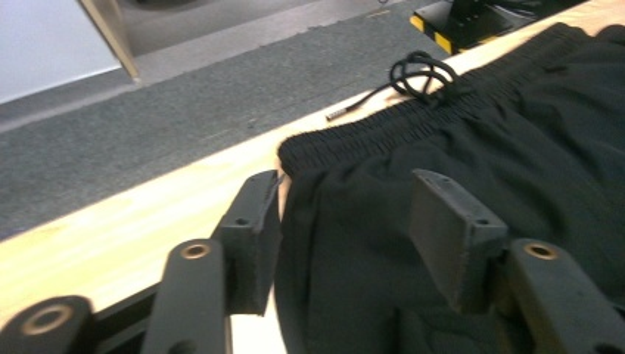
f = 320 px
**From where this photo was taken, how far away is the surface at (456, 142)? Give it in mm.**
252 millimetres

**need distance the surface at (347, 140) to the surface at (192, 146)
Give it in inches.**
34.7 inches

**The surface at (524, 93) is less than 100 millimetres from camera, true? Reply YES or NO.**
NO

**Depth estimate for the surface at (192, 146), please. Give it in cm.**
103.8 centimetres

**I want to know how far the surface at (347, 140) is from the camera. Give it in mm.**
263 millimetres

